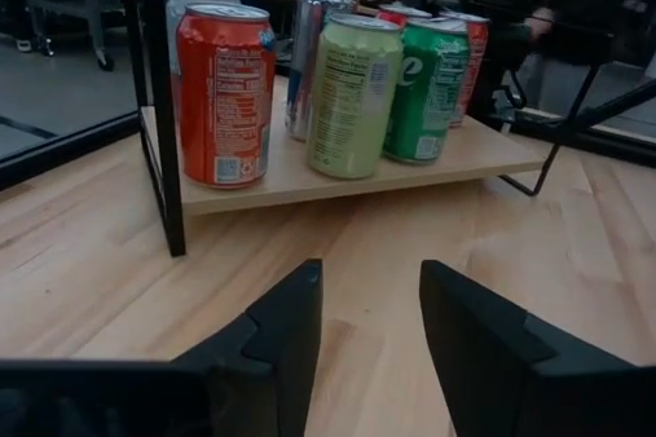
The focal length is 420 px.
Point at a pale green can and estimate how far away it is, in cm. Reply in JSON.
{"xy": [353, 95], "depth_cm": 31.2}
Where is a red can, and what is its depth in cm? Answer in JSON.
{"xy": [221, 95], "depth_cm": 26.8}
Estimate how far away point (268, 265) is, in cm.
31.9
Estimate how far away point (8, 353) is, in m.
0.228
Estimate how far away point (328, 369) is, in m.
0.248
